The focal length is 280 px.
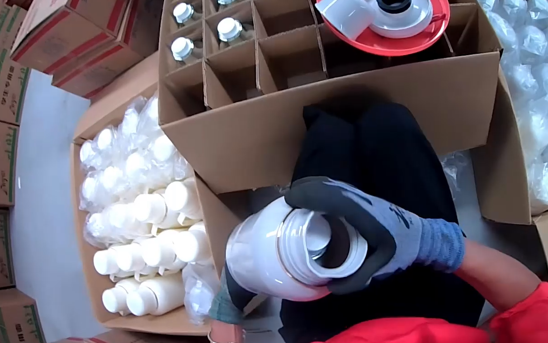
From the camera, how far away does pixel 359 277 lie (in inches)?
9.31

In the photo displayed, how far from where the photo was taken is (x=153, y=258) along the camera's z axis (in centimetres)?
69.2

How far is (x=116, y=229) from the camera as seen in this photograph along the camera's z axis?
760 mm

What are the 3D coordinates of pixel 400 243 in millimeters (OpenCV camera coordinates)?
(119, 67, 235)

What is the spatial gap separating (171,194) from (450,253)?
0.637 m

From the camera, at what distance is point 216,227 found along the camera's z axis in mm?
636

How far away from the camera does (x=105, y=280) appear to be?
79.0 centimetres

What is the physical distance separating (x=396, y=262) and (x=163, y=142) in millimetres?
627

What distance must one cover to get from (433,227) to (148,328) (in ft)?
2.752

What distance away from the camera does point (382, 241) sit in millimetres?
237

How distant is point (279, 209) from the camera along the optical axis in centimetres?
28.6

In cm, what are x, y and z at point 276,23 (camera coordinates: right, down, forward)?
(0.5, -35.8, 60.1)

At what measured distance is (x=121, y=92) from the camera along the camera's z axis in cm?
96.0

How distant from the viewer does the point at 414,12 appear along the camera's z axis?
360 mm

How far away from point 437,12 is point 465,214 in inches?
22.10

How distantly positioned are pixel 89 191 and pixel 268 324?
71.8 centimetres

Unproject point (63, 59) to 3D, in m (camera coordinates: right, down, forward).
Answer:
(-0.942, -0.506, 0.898)
